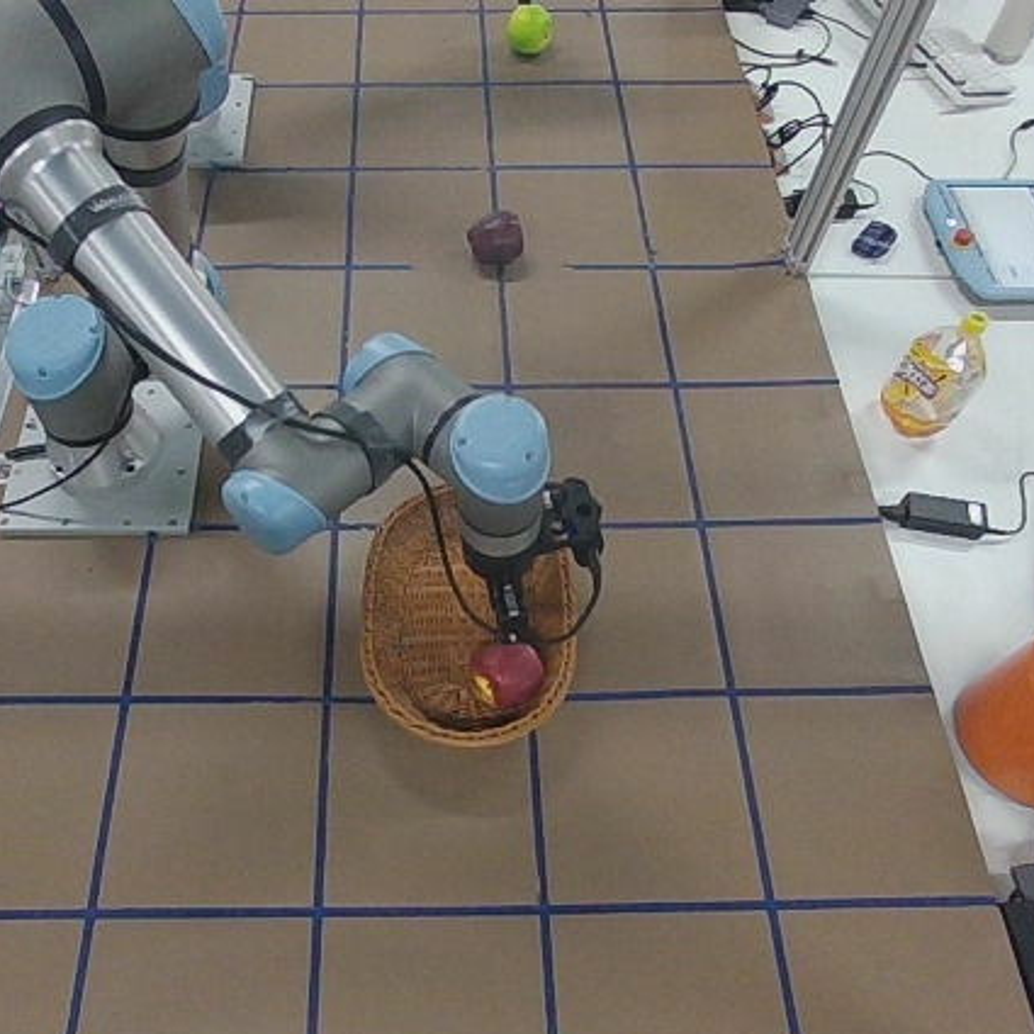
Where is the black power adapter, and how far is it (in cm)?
(959, 517), 125.5 cm
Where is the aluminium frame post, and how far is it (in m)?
(840, 178), 1.255 m
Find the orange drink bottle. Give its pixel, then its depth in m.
(940, 371), 1.251 m
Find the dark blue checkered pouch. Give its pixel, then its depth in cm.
(874, 239), 152.6 cm
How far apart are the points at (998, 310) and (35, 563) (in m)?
1.525
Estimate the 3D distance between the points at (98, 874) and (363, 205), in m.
1.107
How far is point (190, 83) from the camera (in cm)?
76.3
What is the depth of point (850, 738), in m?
1.033
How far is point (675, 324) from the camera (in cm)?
135.6
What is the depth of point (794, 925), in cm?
93.3
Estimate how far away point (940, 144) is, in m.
1.688
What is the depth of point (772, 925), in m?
0.933
